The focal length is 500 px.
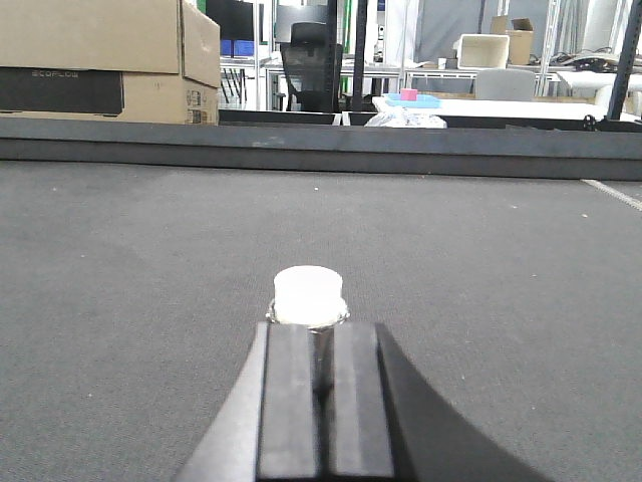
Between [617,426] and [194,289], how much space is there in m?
0.363

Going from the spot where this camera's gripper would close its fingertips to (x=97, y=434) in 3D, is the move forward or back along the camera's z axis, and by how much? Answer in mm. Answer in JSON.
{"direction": "forward", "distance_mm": 192}

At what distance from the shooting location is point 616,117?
175.3cm

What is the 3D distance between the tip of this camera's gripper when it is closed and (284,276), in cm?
12.7

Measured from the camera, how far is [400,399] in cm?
8.6

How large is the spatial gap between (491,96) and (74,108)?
261.4 centimetres

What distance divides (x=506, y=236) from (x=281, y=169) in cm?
43.6

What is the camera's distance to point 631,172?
916 millimetres

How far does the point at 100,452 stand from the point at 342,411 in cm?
26.0

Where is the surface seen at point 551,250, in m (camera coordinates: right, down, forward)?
(0.278, 0.031, 0.601)

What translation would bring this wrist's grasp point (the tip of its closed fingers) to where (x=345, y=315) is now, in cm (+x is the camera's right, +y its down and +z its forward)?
(1.0, 0.6, 7.4)

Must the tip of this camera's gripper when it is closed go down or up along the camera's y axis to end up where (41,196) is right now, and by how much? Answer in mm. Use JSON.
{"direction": "up", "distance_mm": 72}

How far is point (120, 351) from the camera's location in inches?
15.42

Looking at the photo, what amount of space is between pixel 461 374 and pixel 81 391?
27.3 cm

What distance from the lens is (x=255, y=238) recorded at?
615 millimetres

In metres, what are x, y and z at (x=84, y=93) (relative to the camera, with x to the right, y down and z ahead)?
(-0.424, -0.236, 0.901)

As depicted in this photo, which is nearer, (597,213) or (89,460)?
(89,460)

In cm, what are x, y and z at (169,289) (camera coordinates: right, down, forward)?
(-14.9, 6.4, 49.0)

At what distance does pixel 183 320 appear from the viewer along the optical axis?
1.430 feet

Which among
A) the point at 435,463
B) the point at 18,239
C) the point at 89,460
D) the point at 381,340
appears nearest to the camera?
the point at 435,463

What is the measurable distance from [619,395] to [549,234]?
32.7cm

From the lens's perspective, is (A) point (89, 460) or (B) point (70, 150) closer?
(A) point (89, 460)

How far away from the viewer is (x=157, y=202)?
0.730 metres

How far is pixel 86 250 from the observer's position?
56.8cm

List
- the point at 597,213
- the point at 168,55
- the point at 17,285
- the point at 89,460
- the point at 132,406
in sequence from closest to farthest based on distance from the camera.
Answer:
1. the point at 89,460
2. the point at 132,406
3. the point at 17,285
4. the point at 597,213
5. the point at 168,55

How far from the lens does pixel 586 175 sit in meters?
0.918

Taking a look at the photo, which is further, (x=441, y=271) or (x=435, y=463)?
(x=441, y=271)
